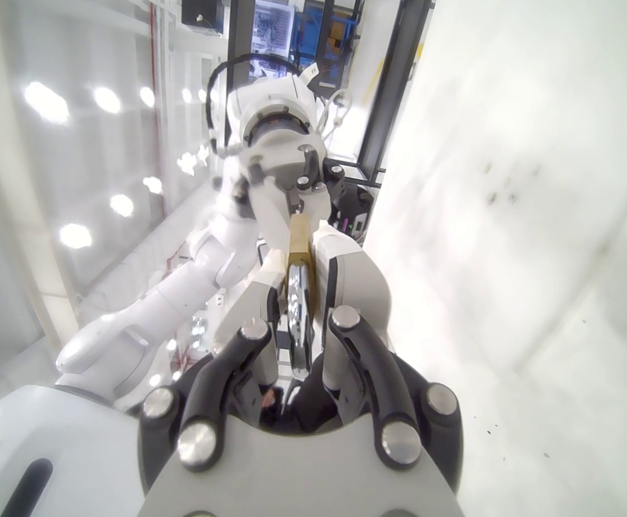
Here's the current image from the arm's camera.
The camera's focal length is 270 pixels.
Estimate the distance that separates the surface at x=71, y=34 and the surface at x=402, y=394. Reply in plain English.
A straight line from the surface at x=71, y=34 to the surface at x=402, y=394 would be 499 centimetres long.
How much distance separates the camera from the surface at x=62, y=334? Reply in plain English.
The surface at x=62, y=334 appears at a camera distance of 348 centimetres.
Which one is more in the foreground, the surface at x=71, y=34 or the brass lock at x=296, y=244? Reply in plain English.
Of the surface at x=71, y=34 and the brass lock at x=296, y=244, nearest the camera position is the brass lock at x=296, y=244.
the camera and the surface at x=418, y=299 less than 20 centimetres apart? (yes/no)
No.
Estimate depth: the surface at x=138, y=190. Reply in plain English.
The distance between the lens and the surface at x=138, y=190 is 462 centimetres.
